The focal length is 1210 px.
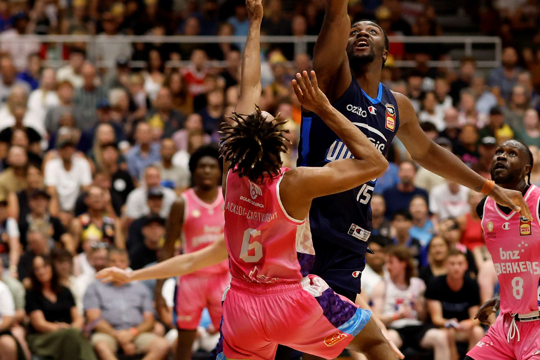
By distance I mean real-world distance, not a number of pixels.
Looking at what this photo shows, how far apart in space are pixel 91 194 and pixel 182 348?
383 centimetres

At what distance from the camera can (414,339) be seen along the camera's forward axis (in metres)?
12.4

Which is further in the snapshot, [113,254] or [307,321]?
[113,254]

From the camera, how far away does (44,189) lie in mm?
13829

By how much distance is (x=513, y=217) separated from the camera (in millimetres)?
6578

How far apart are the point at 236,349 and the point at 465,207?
366 inches

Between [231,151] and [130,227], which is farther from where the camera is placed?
[130,227]

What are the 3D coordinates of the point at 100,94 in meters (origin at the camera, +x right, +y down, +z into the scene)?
(-2.19, -1.10, 15.72)

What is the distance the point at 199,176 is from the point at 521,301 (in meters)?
4.00

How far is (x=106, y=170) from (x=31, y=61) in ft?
7.07

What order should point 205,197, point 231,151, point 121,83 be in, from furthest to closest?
point 121,83, point 205,197, point 231,151

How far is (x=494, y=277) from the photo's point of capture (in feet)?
41.7

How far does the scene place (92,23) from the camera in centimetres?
1680

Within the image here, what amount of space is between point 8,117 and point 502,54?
23.7 ft

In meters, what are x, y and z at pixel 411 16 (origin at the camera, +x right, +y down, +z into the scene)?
(2.19, -2.52, 18.65)

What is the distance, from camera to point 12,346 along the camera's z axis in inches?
468

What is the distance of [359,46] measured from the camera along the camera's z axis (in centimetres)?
606

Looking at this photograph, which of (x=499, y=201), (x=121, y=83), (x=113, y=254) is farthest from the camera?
(x=121, y=83)

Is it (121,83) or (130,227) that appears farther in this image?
(121,83)

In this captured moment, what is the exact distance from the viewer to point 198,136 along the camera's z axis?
1451 cm

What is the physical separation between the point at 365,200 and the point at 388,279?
22.4 feet

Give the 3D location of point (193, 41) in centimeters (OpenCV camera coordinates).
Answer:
(-104, -188, 1656)

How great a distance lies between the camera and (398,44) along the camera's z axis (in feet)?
57.3
